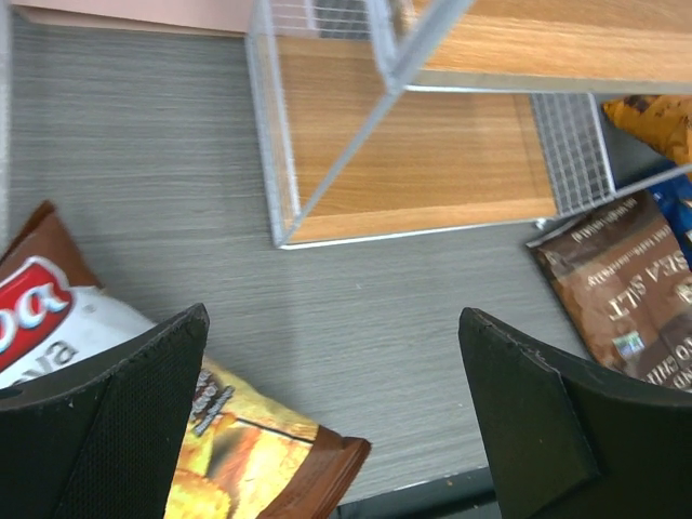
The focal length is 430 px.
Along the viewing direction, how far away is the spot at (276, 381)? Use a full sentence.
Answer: The camera is separated from the spot at (276, 381) by 0.339 m.
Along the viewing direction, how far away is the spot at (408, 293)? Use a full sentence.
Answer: The camera is separated from the spot at (408, 293) by 0.388 m.
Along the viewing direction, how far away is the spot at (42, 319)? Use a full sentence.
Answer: The camera is separated from the spot at (42, 319) by 0.228 m.
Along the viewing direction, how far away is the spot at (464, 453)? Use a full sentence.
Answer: The camera is separated from the spot at (464, 453) by 0.379 m.
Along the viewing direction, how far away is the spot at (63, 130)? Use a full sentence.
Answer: The camera is separated from the spot at (63, 130) by 0.321 m.
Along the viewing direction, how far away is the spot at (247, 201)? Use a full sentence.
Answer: The camera is separated from the spot at (247, 201) by 0.356 m.
